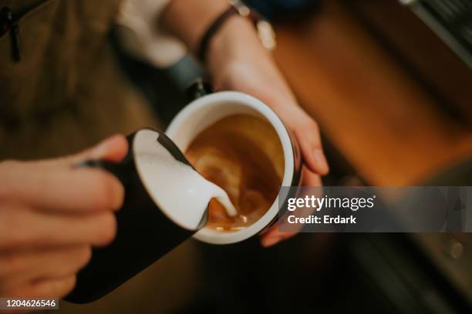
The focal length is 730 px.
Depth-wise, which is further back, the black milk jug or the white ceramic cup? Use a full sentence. When the black milk jug and the white ceramic cup are compared by camera distance, the farther is the white ceramic cup.
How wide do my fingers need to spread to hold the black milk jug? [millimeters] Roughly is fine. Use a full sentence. Side to side, the width of the black milk jug is about 70 millimeters.
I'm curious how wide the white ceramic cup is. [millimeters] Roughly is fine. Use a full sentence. The breadth of the white ceramic cup is about 91 millimeters.
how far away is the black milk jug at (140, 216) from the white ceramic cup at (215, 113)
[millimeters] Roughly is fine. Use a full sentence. The distance from the white ceramic cup at (215, 113) to the black milk jug at (140, 216) is 118 millimeters.
